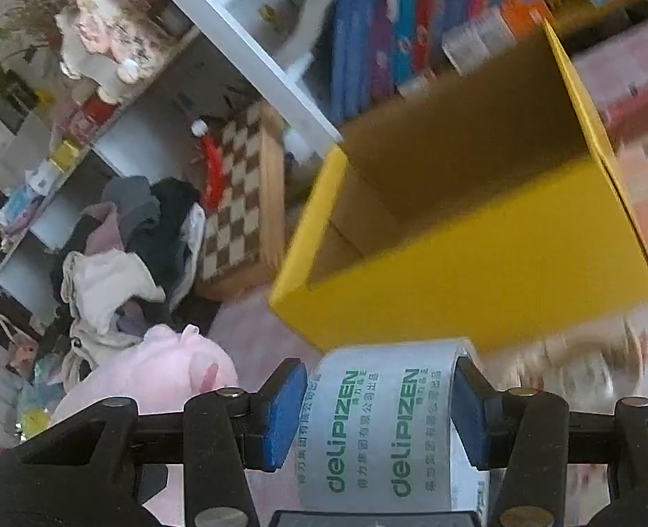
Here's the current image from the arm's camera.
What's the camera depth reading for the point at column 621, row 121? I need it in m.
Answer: Roughly 0.402 m from the viewpoint.
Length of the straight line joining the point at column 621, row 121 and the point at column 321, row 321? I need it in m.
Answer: Close to 0.320 m.
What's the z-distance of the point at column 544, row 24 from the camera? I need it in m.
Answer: Approximately 0.366 m.
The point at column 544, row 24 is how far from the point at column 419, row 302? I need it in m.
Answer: They're about 0.253 m apart.
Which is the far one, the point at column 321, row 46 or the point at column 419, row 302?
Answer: The point at column 321, row 46, I'd say.
